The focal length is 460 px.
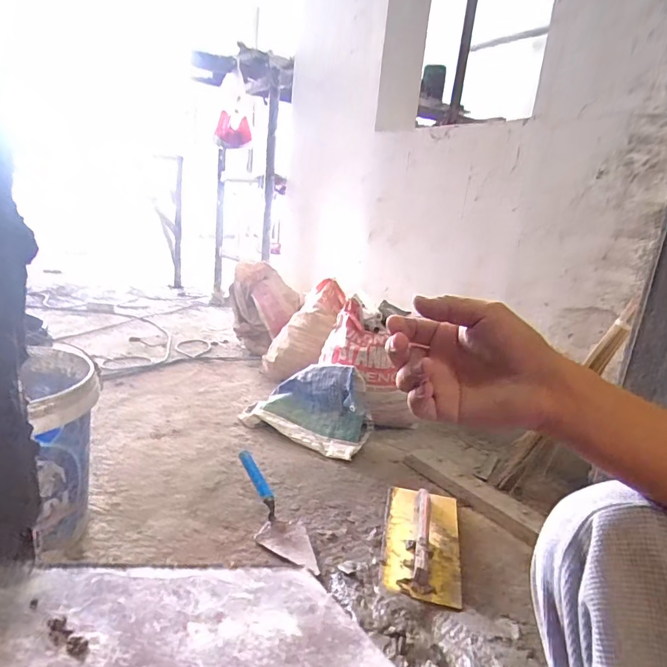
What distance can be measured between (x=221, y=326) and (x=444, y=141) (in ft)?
4.80

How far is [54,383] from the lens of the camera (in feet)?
3.04

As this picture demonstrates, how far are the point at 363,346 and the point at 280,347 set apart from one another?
45.8 centimetres

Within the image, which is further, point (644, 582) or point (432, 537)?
point (432, 537)

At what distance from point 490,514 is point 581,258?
675mm

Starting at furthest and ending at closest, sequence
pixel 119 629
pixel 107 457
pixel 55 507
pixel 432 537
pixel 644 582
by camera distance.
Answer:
pixel 107 457 → pixel 432 537 → pixel 55 507 → pixel 644 582 → pixel 119 629

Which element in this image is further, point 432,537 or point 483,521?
point 483,521

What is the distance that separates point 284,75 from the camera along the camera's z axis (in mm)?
1994

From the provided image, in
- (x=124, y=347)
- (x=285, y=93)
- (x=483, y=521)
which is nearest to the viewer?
(x=483, y=521)

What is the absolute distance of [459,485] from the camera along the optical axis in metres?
1.09

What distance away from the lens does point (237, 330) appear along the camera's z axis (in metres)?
2.01

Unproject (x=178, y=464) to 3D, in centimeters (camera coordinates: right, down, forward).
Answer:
(-38.4, 32.6, 113.1)

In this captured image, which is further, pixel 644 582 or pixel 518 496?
pixel 518 496

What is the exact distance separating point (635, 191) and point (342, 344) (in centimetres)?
79.9

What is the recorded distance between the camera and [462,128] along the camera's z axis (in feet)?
4.42

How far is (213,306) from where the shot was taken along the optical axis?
2.78 metres

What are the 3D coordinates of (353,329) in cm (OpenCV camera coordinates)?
(5.7, -1.2, 131.4)

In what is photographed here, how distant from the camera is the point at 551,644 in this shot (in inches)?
13.60

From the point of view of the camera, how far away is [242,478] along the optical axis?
1.09 metres

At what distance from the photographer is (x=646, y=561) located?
292 millimetres

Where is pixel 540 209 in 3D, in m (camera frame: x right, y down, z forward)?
(0.559, -0.334, 1.232)

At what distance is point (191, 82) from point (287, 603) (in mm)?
2659

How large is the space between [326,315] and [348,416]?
45.2 cm
